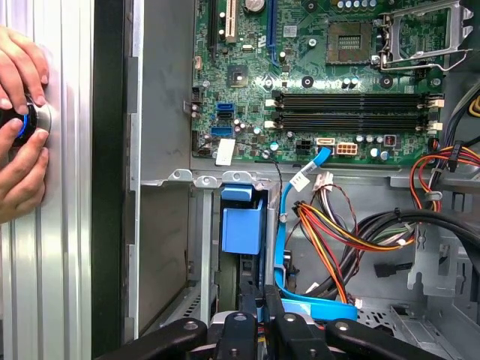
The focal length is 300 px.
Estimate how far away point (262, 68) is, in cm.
30.4
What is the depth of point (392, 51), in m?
0.276
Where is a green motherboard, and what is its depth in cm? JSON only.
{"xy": [292, 48], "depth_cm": 29.8}
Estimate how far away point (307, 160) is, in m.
0.303
